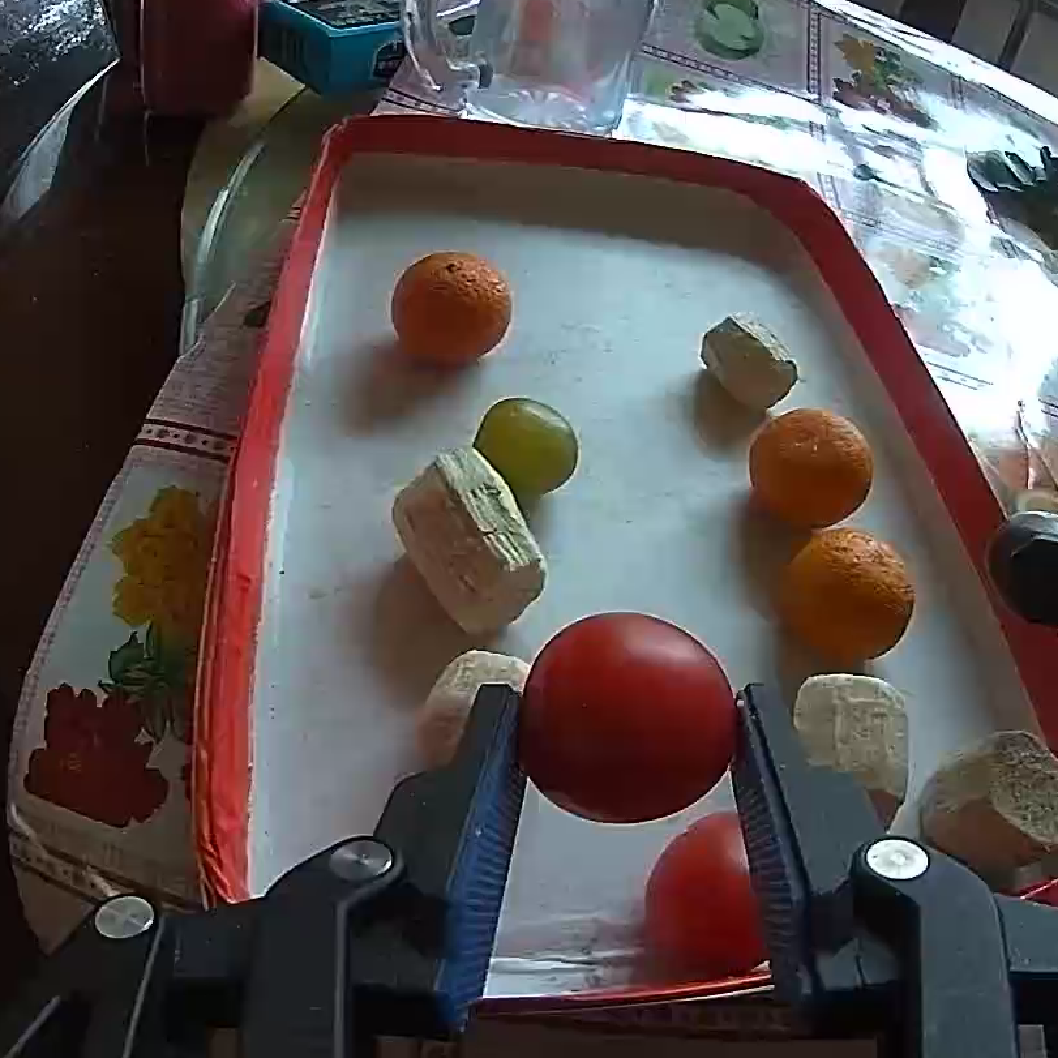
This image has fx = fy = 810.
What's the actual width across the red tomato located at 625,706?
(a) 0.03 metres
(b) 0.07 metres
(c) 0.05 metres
(a) 0.03 metres
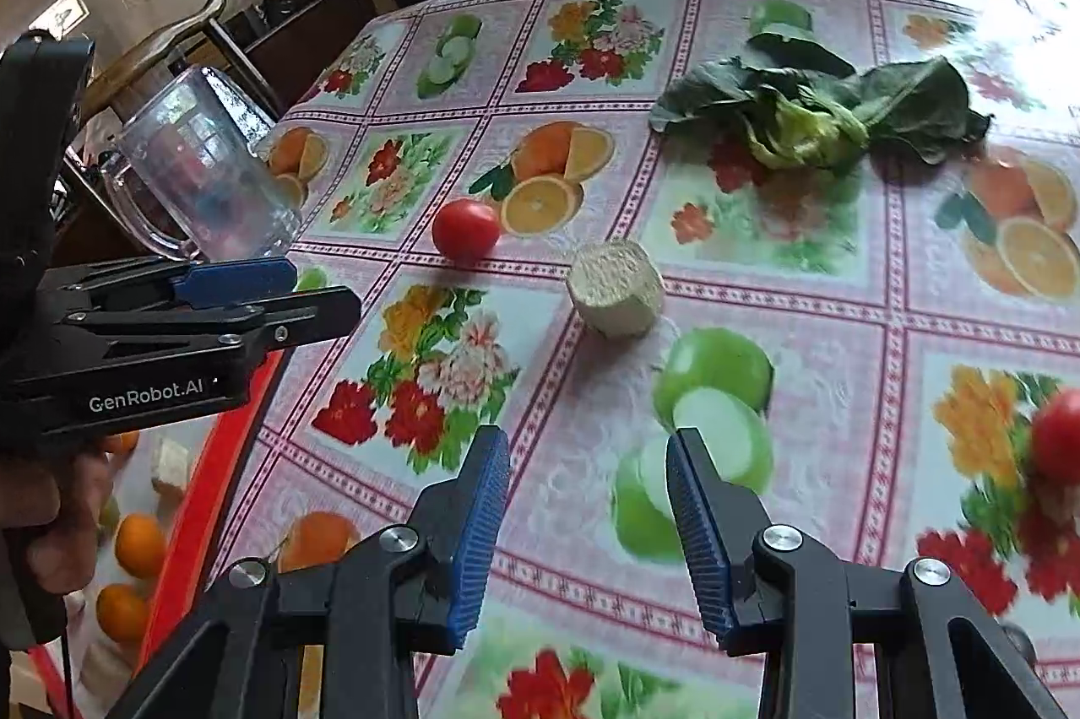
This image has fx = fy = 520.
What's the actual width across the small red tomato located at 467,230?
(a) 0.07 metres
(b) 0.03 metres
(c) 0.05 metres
(b) 0.03 metres
